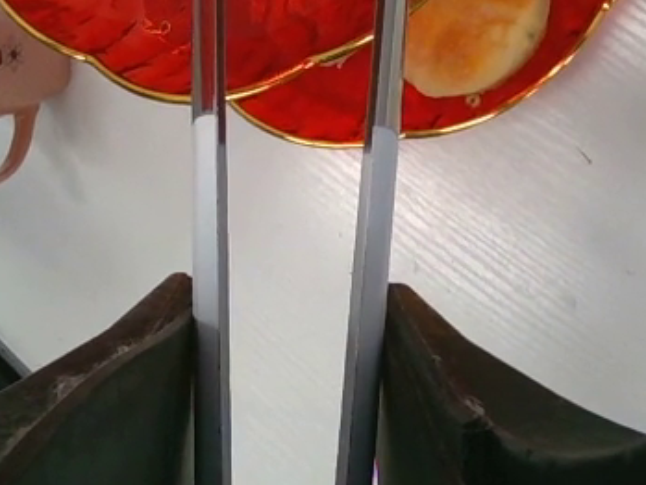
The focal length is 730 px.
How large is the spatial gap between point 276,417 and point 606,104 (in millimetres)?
221

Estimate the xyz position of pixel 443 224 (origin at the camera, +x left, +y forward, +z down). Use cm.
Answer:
(-5.3, 32.5, -0.8)

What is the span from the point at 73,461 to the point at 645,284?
0.28 m

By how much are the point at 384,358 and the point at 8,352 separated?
407 millimetres

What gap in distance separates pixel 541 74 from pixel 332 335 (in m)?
0.16

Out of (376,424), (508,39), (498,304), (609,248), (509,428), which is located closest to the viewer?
(509,428)

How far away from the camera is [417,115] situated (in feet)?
0.94

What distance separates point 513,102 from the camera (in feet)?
0.87

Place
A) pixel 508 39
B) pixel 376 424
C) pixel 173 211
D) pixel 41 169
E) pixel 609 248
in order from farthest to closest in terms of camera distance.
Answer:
pixel 41 169 → pixel 173 211 → pixel 609 248 → pixel 508 39 → pixel 376 424

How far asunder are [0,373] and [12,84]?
0.671 ft

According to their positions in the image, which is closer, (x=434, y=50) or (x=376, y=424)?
(x=376, y=424)

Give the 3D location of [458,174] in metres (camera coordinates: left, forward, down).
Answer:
(-0.059, 0.317, -0.030)

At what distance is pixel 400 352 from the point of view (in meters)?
0.10

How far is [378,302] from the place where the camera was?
12.5 centimetres

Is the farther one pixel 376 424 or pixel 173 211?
pixel 173 211

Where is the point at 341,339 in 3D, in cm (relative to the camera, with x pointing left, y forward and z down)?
(-0.9, 35.8, 4.7)

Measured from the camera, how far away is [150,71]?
0.20 metres

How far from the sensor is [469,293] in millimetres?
327

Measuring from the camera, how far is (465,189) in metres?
0.32

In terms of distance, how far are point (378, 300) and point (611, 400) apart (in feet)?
0.73

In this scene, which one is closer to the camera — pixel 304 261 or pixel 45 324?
pixel 304 261

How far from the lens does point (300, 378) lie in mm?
372

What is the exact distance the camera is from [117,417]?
77 mm
